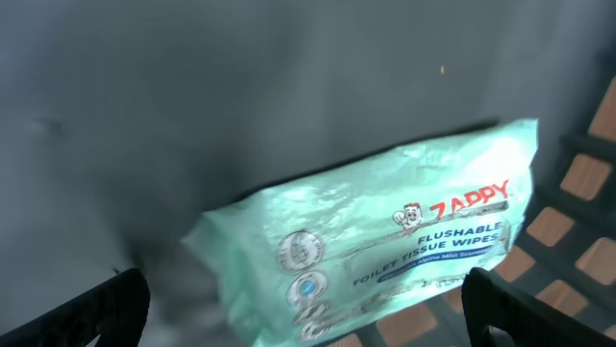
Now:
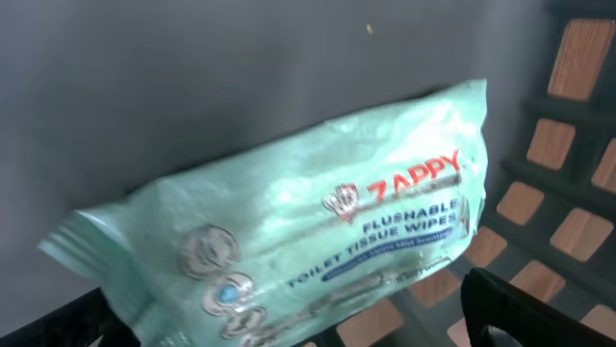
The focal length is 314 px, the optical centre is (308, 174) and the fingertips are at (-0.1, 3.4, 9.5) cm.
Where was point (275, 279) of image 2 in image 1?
[344, 278]
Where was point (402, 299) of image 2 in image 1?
[437, 305]
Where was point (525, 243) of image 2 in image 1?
[551, 264]
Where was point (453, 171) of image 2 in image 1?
[502, 198]
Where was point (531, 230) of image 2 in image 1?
[558, 253]
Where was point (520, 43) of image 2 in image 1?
[568, 87]
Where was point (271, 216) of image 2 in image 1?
[352, 226]
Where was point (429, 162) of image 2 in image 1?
[483, 189]
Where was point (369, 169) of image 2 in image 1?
[432, 191]
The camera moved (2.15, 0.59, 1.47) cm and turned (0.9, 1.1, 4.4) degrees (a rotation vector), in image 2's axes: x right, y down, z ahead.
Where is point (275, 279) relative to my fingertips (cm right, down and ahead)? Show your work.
In image 1: (344, 278)
Lens distortion: small
Without the rotation = (344, 278) rotated by (-0.9, -1.1, -4.4) degrees = (346, 280)
Shift in x = 346 − 275 = 71 px
Pixels from centre = 346 − 308 = 38 px
Depth = (focal length × move right − pixels from centre × move ahead) / shift = (314 × 2.15 − 38 × 1.47) / 71 = (675.1 − 55.86) / 71 = 619.24 / 71 = 8.7 cm
Right of the camera = (x − centre x) × depth / focal length = (275 − 308) × 8.7 / 314 = -0.9 cm
Down from the camera = (y − centre y) × depth / focal length = (279 − 174) × 8.7 / 314 = 2.9 cm
Offset = (right, down, depth) − fingertips = (-0.9, 2.9, 8.7) − (-0.1, 3.4, 9.5) = (-0.8, -0.5, -0.8) cm
Between the fingers? yes
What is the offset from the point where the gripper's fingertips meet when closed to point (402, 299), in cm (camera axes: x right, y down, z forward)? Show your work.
In image 1: (437, 305)
Lens distortion: small
Without the rotation = (437, 305) rotated by (-0.9, -1.1, -4.4) degrees = (441, 300)
Shift in x = 441 − 402 = 39 px
Pixels from centre = 441 − 308 = 133 px
Depth = (focal length × move right − pixels from centre × move ahead) / shift = (314 × 2.15 − 133 × 1.47) / 39 = (675.1 − 195.51) / 39 = 479.59 / 39 = 12.3 cm
Right of the camera = (x − centre x) × depth / focal length = (402 − 308) × 12.3 / 314 = 3.7 cm
Down from the camera = (y − centre y) × depth / focal length = (299 − 174) × 12.3 / 314 = 4.9 cm
Offset = (right, down, depth) − fingertips = (3.7, 4.9, 12.3) − (-0.1, 3.4, 9.5) = (3.8, 1.5, 2.8) cm
Between the fingers? no
